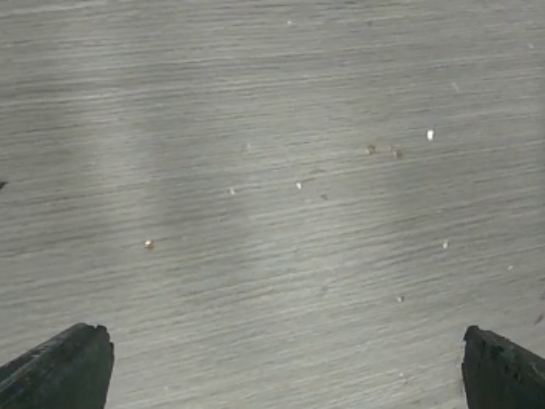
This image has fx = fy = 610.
checking depth order, point <457, 10> or point <67, 82> nearer the camera?
Answer: point <67, 82>
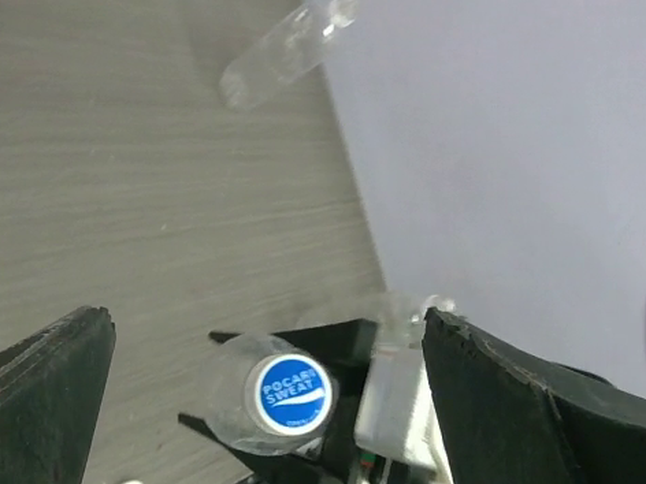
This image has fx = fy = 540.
checking depth order, point <549, 54> or point <330, 440> nearer the camera?
Answer: point <330, 440>
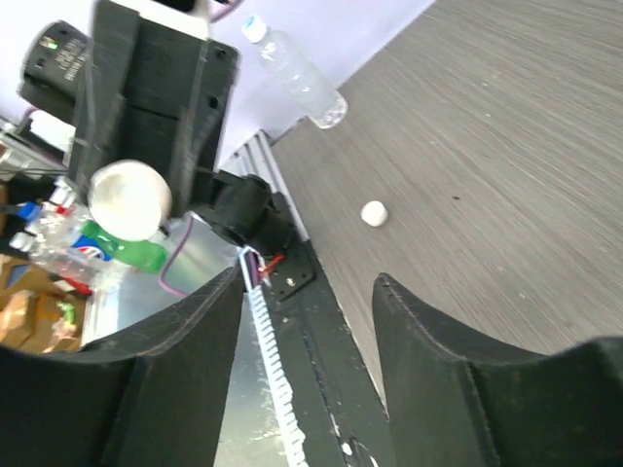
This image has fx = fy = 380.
checking depth order, point <38, 300> or point <483, 344> nearer the camera?
Answer: point <483, 344>
